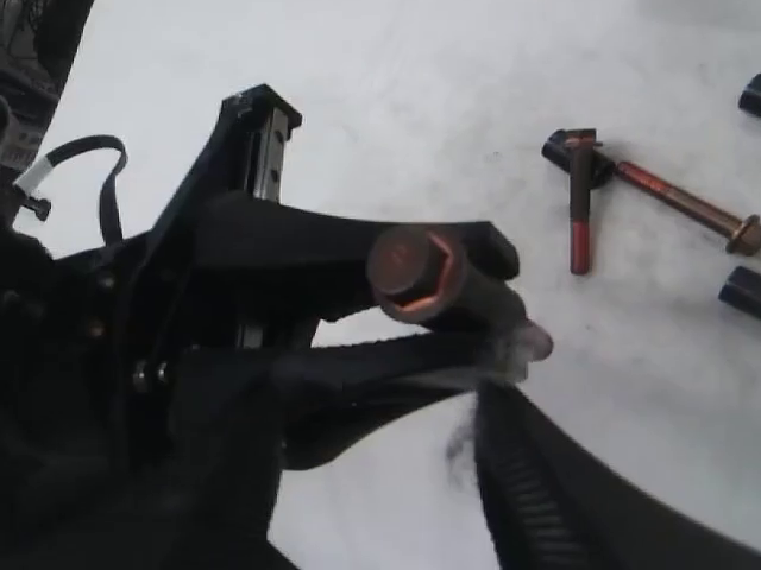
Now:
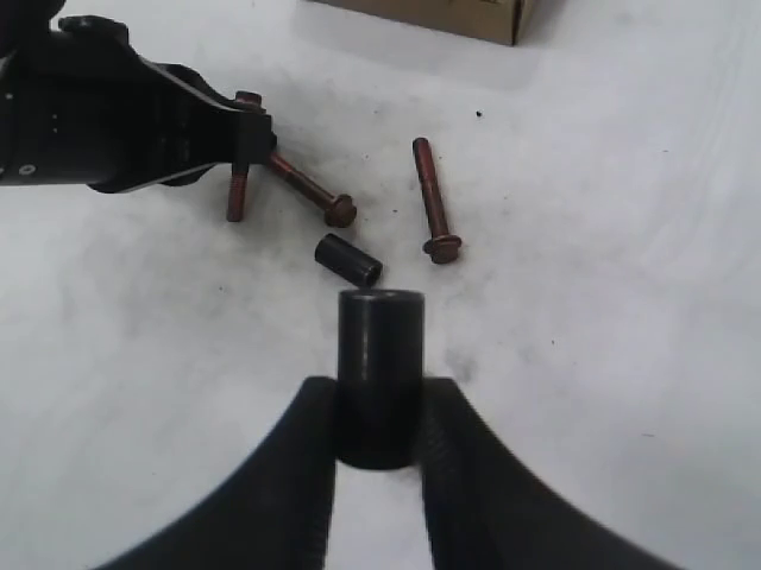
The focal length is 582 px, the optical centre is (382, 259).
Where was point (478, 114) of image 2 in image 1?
out of view
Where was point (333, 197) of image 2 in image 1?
[740, 222]
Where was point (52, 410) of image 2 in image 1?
[421, 451]
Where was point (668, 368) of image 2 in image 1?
out of view
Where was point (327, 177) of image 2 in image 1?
[718, 190]
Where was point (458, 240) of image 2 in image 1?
out of view
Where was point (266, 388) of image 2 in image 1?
[667, 455]
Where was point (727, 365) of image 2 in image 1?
out of view
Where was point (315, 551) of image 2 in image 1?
on the gripper
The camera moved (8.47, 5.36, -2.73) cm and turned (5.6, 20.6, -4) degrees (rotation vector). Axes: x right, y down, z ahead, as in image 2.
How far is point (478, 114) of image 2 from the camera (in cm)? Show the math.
Match in image 1: out of view, so can't triangulate
Estimated depth ~ 34.2 cm
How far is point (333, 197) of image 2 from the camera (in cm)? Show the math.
Match in image 1: (740, 222)
Lens distortion: small
With the camera's turn undone = (740, 222) rotated by (-5.6, -20.6, 4) degrees = (495, 296)
Disparity in x = 495 - 333 = 162 px
Pixels from centre = 495 - 382 = 113 px
Depth = (focal length * move right - pixels from centre * move ahead) / disparity = (582 * 8.47 - 113 * (-2.73)) / 162 = (4929.54 - (-308.49)) / 162 = 5238.03 / 162 = 32.3 cm
